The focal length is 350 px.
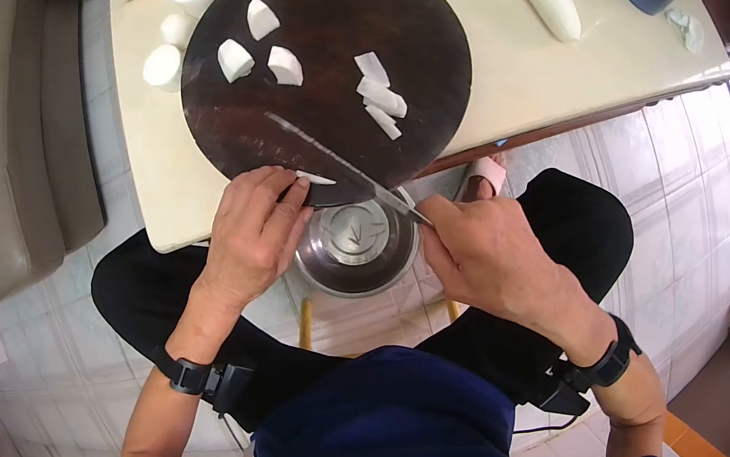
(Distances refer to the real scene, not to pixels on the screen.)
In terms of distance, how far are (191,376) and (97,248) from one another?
90.0 centimetres

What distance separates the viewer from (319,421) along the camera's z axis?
1.097ft

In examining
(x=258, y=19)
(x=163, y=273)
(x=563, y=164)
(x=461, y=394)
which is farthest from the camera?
(x=563, y=164)

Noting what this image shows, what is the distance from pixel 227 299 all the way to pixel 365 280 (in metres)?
0.561

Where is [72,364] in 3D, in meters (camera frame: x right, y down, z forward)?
(-1.096, 0.525, 0.893)

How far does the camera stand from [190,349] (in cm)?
29.1

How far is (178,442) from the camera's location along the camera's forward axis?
0.276 meters

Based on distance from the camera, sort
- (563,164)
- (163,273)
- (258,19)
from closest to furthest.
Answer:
1. (258,19)
2. (163,273)
3. (563,164)

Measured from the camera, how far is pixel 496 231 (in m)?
0.218

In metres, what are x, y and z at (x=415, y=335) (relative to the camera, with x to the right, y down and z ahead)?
(0.132, 0.269, 0.850)

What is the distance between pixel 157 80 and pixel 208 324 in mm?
287

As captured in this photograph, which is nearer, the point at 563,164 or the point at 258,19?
the point at 258,19

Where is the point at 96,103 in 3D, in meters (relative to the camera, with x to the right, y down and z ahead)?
(-0.872, -0.428, 0.840)

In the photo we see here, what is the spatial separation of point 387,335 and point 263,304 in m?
0.322

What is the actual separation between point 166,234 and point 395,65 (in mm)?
325

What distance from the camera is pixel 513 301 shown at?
0.719ft

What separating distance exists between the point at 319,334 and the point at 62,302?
3.132 ft

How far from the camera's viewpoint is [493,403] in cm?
35.6

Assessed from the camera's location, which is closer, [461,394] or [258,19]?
[258,19]

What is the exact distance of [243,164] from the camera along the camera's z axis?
32.6 centimetres

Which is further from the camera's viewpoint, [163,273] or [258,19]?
[163,273]

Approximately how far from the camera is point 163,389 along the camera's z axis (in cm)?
27.4

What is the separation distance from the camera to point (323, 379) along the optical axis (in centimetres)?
40.1
